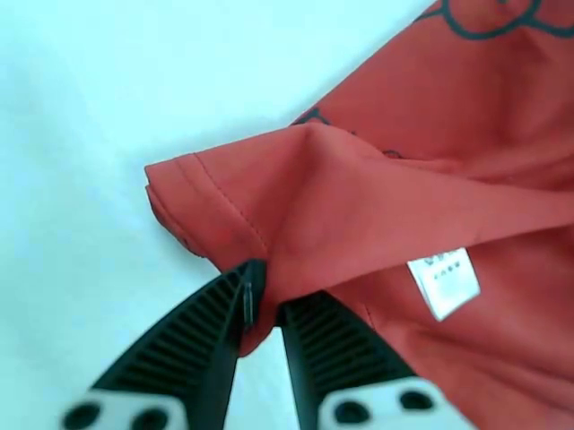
* **viewer distance to the point at 251,68:** 156 millimeters.
* **the point at 337,407 range from camera:** 75 millimeters.
* **range the point at 147,63 to the point at 221,116:** 33 millimeters.
* **estimated depth of the point at 302,72:** 156 millimeters.
* **the point at 257,268/the point at 294,124 farther from lens:** The point at 294,124.
